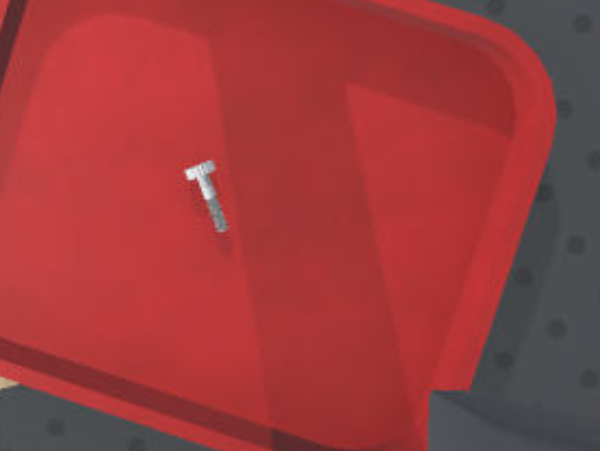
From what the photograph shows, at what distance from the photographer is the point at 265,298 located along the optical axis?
1.301 ft

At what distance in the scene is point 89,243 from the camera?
386 millimetres

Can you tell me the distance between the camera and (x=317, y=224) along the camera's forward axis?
15.50 inches

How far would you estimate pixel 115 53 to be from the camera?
374mm

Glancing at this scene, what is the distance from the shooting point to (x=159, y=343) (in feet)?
1.297

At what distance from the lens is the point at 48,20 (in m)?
0.369
